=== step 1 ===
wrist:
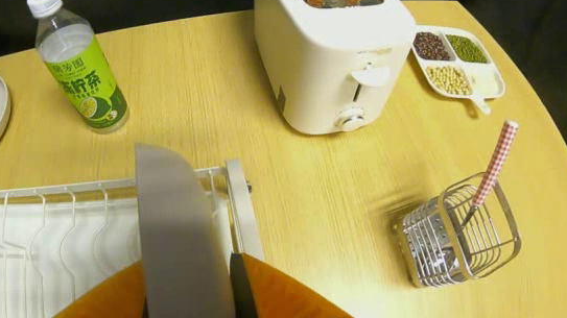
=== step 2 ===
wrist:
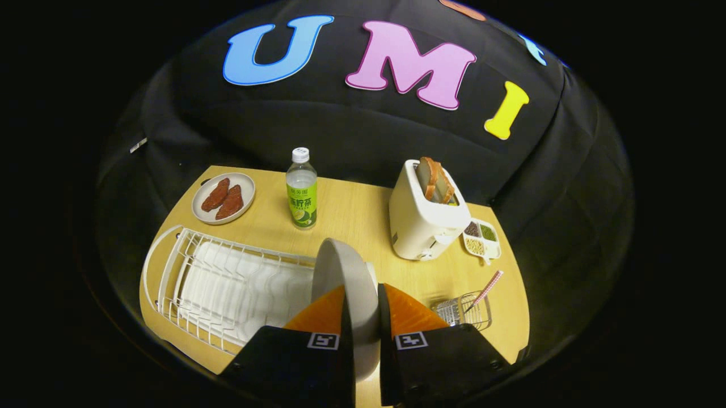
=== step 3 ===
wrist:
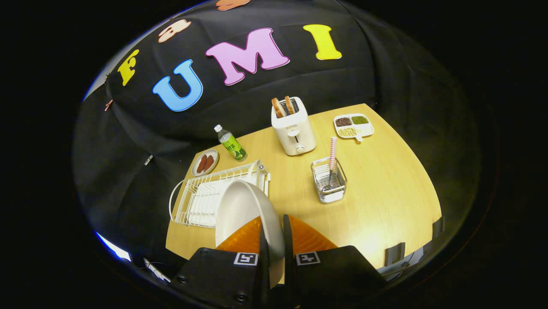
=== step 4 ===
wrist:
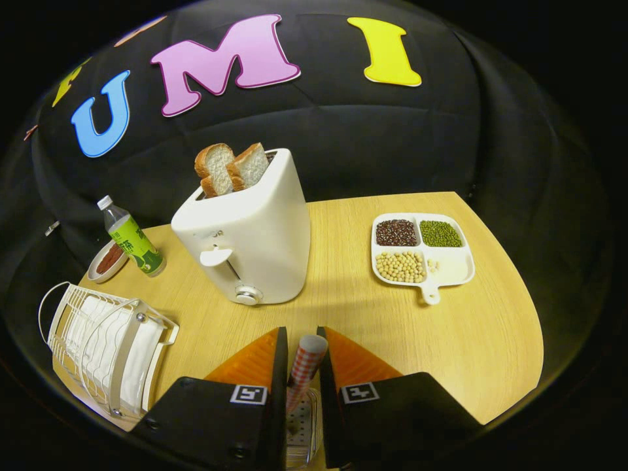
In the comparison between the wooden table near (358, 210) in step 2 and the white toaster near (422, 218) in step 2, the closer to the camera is the white toaster.
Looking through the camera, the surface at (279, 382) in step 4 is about 0.076m away.
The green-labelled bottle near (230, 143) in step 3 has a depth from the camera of 0.542m.
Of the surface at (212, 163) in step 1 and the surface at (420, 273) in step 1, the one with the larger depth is the surface at (212, 163) in step 1.
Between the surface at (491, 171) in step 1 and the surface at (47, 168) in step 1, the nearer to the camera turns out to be the surface at (491, 171) in step 1.
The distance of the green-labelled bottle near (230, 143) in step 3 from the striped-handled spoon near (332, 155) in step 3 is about 0.394m.
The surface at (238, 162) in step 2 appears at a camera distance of 0.536m.
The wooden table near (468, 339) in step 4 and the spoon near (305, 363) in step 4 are 0.213m apart.
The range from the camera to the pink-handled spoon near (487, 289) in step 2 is 0.260m.
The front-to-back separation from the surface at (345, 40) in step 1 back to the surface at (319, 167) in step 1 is 0.115m.
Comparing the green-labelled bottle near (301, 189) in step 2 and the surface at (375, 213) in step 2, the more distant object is the surface at (375, 213) in step 2.
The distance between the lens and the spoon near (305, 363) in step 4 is 0.092m.
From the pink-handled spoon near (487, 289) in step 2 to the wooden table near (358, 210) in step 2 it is 0.381m.
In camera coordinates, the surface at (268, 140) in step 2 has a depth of 0.485m.
